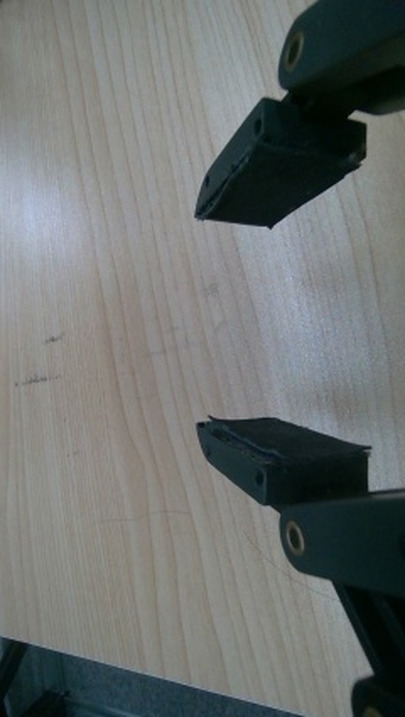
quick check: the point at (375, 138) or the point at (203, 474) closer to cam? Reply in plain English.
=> the point at (375, 138)
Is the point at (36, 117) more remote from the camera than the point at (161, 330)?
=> yes
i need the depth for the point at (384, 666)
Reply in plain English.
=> 58 mm from the camera.
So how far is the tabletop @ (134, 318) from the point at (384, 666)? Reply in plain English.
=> Roughly 149 mm in a straight line.
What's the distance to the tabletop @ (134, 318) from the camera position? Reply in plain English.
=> It's 176 mm away.
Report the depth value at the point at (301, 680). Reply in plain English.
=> It's 137 mm away.
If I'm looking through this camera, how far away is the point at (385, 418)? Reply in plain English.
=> Roughly 124 mm from the viewpoint.
